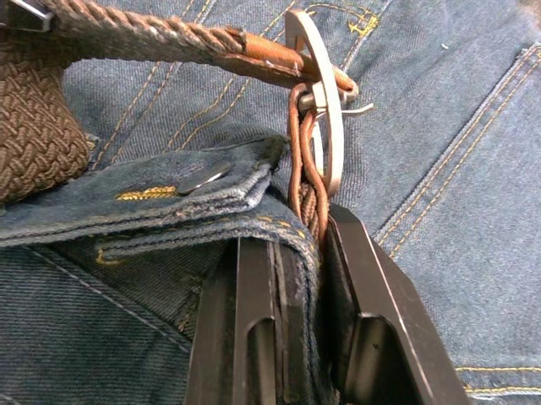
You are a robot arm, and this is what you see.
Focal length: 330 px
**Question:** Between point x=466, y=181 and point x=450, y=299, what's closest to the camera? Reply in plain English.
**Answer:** Of point x=466, y=181 and point x=450, y=299, nearest the camera position is point x=450, y=299.

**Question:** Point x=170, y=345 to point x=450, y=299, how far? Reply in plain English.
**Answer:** Measured in 3D, the distance from point x=170, y=345 to point x=450, y=299 is 4.4 in.

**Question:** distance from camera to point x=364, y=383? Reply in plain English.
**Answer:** Along the camera's viewing axis, point x=364, y=383 is 2.4 in out.

